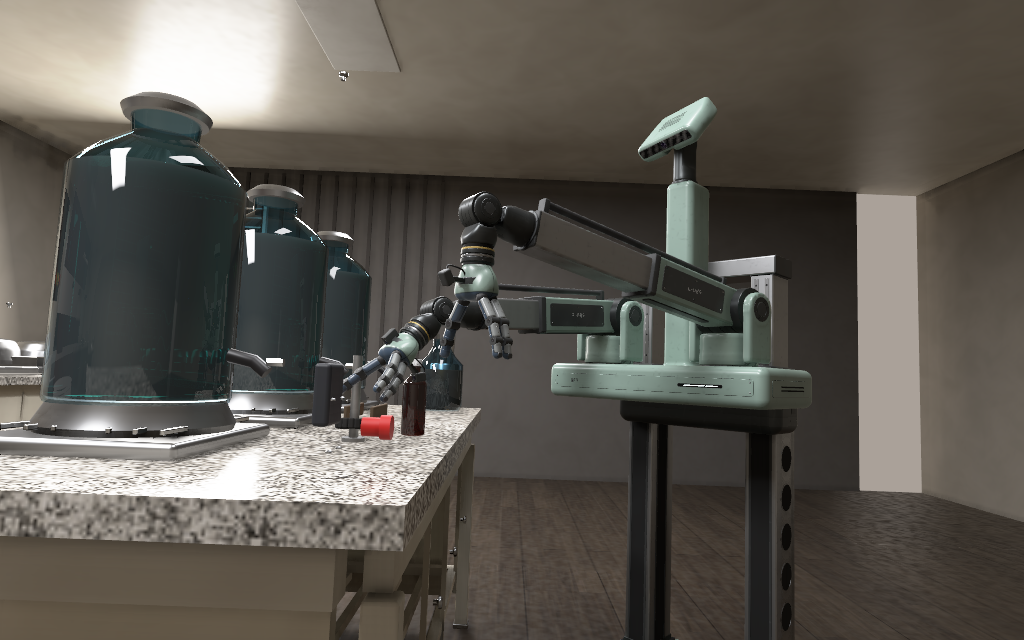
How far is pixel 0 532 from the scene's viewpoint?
2.260ft

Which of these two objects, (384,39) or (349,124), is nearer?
(384,39)

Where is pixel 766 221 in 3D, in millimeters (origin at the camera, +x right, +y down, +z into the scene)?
(2587, -1001, 6211)

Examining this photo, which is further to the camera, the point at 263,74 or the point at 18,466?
the point at 263,74

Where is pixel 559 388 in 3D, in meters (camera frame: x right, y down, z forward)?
(0.128, 0.185, 1.653)

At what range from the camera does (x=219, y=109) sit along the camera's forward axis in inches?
189.91

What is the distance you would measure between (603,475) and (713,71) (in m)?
3.755

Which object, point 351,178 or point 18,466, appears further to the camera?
point 351,178

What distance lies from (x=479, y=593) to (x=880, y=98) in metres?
4.113

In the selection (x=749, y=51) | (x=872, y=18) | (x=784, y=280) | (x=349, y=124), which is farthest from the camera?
(x=349, y=124)

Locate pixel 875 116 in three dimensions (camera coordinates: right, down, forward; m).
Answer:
(2.671, -1.495, 4.491)

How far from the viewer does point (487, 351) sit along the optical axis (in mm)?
6080

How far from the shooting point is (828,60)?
374.4 cm

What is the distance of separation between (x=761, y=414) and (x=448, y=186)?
5.147 metres

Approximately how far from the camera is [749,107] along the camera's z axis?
174.19 inches

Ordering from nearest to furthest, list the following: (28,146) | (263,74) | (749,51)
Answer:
(749,51)
(263,74)
(28,146)

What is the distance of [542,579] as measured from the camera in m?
3.044

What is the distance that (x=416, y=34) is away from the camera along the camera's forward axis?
3634 mm

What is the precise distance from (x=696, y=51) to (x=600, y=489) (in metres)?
3.675

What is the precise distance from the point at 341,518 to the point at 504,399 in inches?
211.73

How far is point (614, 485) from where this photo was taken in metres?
5.779

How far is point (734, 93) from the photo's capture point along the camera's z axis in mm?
4219

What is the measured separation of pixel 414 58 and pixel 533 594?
3.222 metres
